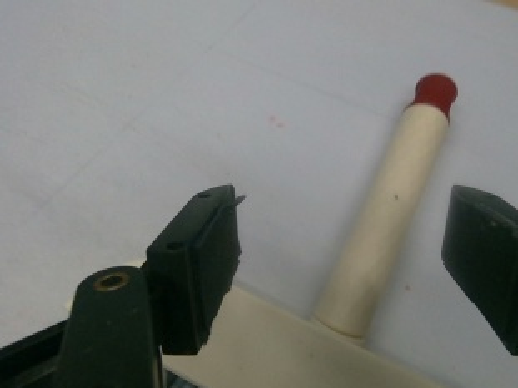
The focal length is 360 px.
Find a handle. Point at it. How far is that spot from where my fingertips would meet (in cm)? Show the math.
Where the fingertips would meet: pixel (341, 220), depth ≈ 11.2 cm
Handle: pixel (385, 225), depth ≈ 15.4 cm
Ahead = object depth - fingertip depth = 15.4 - 11.2 = 4.2 cm
Right of the fingertips ≈ 2.2 cm
Down from the fingertips ≈ 0.5 cm
Straight-line distance = √(ahead² + right² + down²) = √(4.2² + 2.2² + 0.5²) = 4.8 cm
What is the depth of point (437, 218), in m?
0.17
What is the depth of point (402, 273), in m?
0.15
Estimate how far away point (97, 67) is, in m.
0.20
